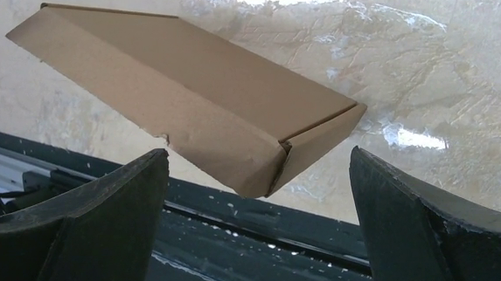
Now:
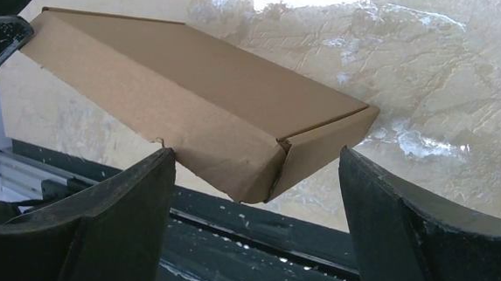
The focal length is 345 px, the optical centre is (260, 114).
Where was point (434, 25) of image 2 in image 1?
[418, 25]
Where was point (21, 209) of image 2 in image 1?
[3, 200]
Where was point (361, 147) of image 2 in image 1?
[349, 138]
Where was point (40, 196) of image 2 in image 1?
[21, 188]
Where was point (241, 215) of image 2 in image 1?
[230, 205]
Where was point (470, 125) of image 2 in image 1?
[448, 118]
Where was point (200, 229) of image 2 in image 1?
[189, 219]
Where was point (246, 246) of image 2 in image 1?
[235, 234]
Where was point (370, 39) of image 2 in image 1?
[358, 37]
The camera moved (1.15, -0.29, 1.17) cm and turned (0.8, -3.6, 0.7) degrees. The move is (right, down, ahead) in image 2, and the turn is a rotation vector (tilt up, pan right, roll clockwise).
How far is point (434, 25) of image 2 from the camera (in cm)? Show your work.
Match in image 1: (418, 25)
Lens distortion: small
Without the rotation = (418, 25) rotated by (-0.8, 3.6, -0.7) degrees = (443, 25)
Parallax in x = 443 − 434 = 9 px, too small to triangulate
Depth ≈ 21.5 cm
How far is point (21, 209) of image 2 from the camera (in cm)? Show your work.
Match in image 1: (3, 200)
Lens distortion: small
Without the rotation = (3, 200) rotated by (-0.8, 3.6, -0.7) degrees = (35, 204)
Parallax in x = 35 − 21 = 14 px
Pixels from centre = 35 − 260 = -225 px
Depth = (focal length × move right − pixels from centre × move ahead) / parallax = (345 × 1.15 − (-225) × 1.17) / 14 = (396.75 − (-263.25)) / 14 = 660 / 14 = 47.1 cm
